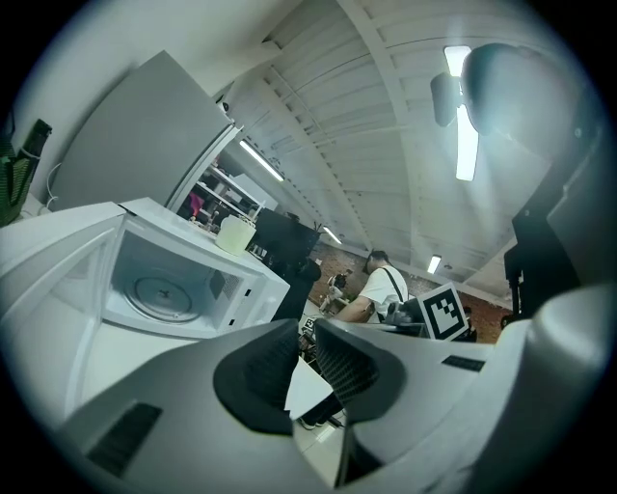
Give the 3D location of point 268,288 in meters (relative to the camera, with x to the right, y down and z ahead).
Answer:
(-0.120, 0.127, 0.394)

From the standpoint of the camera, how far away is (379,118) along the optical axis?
53.11 inches

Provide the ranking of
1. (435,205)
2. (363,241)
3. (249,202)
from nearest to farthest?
(435,205) → (249,202) → (363,241)

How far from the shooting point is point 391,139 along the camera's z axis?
60.27 inches

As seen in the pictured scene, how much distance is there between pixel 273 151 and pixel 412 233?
3841 millimetres

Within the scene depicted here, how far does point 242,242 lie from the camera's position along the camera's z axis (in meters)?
0.382

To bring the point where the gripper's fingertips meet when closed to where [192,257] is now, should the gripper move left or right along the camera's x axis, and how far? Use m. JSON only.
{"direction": "left", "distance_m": 0.254}

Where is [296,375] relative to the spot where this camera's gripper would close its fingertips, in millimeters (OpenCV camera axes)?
(-57, 408, 294)

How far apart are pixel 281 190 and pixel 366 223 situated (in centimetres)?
279.3

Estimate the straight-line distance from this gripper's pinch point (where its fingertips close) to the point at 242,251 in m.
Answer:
0.358

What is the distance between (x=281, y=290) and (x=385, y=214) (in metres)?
3.478

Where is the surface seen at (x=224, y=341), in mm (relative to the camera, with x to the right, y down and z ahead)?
(-45, 50, 60)

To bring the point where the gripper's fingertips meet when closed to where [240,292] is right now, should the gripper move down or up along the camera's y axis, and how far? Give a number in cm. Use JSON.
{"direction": "down", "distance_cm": 8.0}

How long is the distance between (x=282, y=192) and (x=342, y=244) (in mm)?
2719

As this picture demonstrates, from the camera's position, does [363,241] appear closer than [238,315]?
No

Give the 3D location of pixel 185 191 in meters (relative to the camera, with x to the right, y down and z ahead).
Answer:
(-0.551, -0.235, 0.500)

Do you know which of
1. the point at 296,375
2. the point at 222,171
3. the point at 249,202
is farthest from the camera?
the point at 249,202

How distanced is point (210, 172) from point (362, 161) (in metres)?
3.155

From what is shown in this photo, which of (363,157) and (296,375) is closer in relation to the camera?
(296,375)

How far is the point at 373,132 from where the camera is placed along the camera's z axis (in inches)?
62.46

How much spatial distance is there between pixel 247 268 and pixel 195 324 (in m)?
0.225

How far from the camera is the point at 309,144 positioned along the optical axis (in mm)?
2307

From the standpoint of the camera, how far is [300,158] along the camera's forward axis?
2.880 m

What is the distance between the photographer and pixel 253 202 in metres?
3.595

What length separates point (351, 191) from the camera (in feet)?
10.273

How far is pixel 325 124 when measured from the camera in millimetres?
1840

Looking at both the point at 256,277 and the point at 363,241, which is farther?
the point at 363,241
